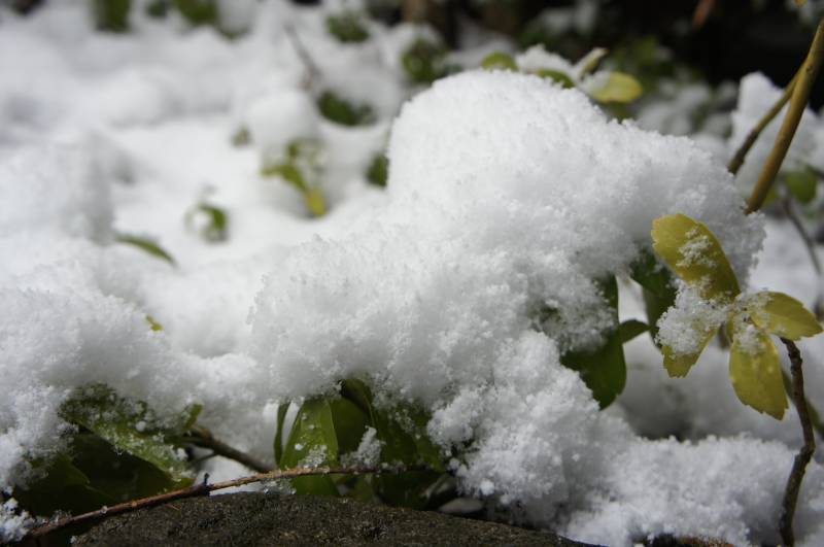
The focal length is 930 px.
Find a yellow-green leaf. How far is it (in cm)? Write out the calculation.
Pixel: (695, 257)
Opposite edges: (658, 218), (734, 298)
Size in pixels = sqrt((734 - 658)^2 + (298 - 218)^2) = 110 px
Real size ≈ 4.0 cm
Distance from the camera = focal length * real size / size in pixels = 930 * 4.0 / 110 = 33.8 cm
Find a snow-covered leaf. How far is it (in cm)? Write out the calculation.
Pixel: (130, 428)
Opposite edges: (71, 398), (190, 469)
Size in pixels = sqrt((190 - 71)^2 + (469 - 398)^2) = 139 px
Real size ≈ 5.2 cm
Distance from the camera = focal length * real size / size in pixels = 930 * 5.2 / 139 = 34.8 cm
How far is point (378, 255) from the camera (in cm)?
36.8
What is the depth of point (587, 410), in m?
0.358
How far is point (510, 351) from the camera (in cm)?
36.2
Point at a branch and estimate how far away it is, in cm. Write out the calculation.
Pixel: (200, 491)
Opposite edges: (24, 538), (419, 470)
Size in pixels = sqrt((419 - 24)^2 + (538 - 470)^2) = 401 px
Real size ≈ 14.2 cm
Distance from the camera = focal length * real size / size in pixels = 930 * 14.2 / 401 = 32.9 cm
